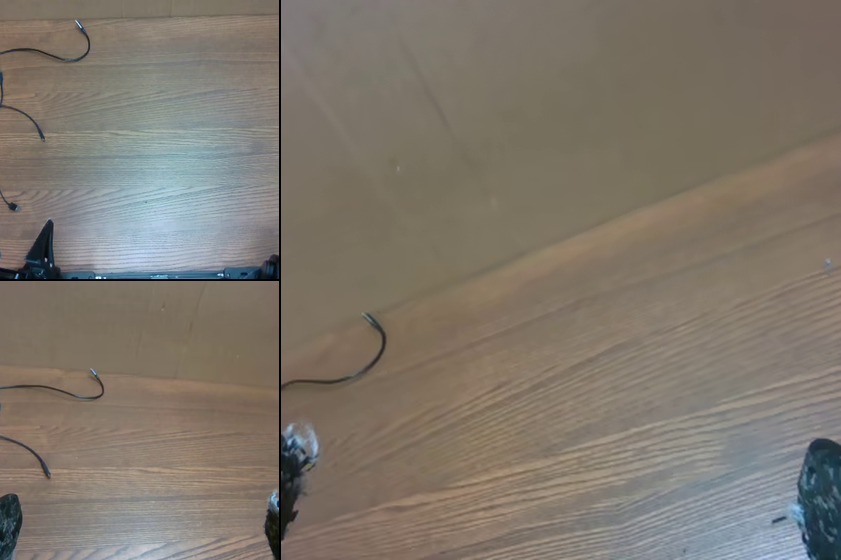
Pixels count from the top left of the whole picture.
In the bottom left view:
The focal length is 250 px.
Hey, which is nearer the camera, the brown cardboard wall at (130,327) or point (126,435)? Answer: Comparing the brown cardboard wall at (130,327) and point (126,435), the smaller distance from the camera belongs to point (126,435).
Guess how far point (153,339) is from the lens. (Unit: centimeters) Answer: Point (153,339) appears at a camera distance of 76.3 cm.
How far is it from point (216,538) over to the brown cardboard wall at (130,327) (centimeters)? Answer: Between point (216,538) and the brown cardboard wall at (130,327), the distance is 58.2 cm.
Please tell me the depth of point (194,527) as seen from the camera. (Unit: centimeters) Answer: Relative to the camera, point (194,527) sits at a depth of 46.7 cm.
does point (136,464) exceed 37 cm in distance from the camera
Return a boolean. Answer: true
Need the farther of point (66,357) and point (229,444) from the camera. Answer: Between point (66,357) and point (229,444), the one lying at greater depth is point (66,357).
